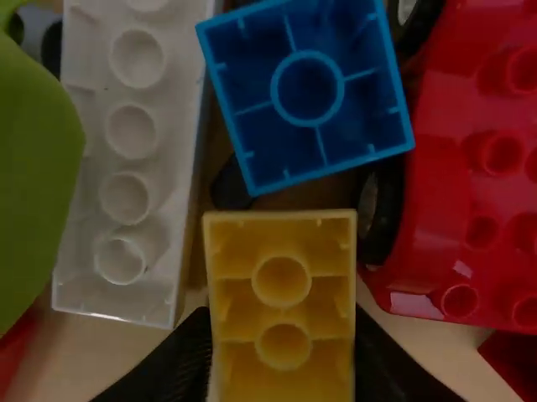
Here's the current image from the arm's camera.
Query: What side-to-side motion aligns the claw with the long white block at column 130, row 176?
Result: To be in line with the long white block at column 130, row 176, the fingertips should slide 0.036 m to the left.
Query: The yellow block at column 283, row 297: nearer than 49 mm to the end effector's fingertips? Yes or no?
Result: yes
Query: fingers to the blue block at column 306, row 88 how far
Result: The blue block at column 306, row 88 sits 0.065 m from the gripper's fingertips.
